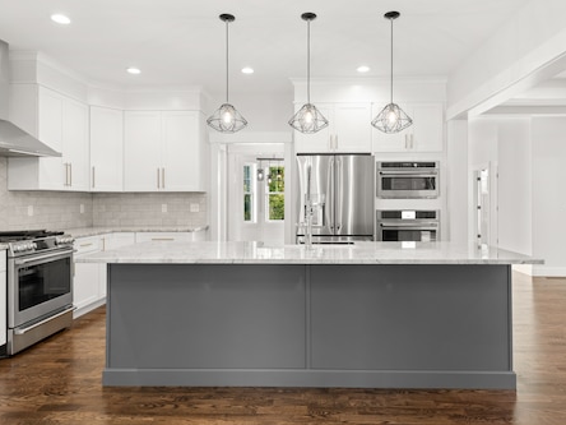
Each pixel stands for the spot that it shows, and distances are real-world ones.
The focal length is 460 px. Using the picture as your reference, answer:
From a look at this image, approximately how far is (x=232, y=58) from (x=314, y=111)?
5.02 feet

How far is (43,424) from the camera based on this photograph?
2560 mm

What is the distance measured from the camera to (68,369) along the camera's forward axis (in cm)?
339

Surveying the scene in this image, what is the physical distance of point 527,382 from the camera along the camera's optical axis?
117 inches

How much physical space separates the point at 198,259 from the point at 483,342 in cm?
186

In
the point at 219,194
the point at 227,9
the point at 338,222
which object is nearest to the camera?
the point at 227,9

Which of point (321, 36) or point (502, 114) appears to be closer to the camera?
point (321, 36)

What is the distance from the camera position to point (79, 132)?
5.34m

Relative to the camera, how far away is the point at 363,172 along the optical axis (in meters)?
5.44

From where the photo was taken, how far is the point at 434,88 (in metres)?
5.29

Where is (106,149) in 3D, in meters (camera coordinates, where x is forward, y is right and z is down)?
(5.70, -2.14, -0.76)

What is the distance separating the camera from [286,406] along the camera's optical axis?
2708 millimetres

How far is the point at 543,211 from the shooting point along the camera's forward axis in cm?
671

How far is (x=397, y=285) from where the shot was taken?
2.95 meters

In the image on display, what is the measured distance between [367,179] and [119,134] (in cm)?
313

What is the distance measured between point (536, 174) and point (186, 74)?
5152 mm

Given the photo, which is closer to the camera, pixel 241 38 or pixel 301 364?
pixel 301 364

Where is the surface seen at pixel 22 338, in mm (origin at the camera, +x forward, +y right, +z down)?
(3775, -2047, 990)

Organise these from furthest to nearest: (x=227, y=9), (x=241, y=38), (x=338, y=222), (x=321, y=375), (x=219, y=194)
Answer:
1. (x=219, y=194)
2. (x=338, y=222)
3. (x=241, y=38)
4. (x=227, y=9)
5. (x=321, y=375)

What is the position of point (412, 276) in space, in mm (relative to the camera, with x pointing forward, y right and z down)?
(2935, 830, 407)

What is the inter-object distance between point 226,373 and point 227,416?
44 cm

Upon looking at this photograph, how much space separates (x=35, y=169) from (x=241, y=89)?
2.65m

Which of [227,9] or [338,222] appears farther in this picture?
[338,222]
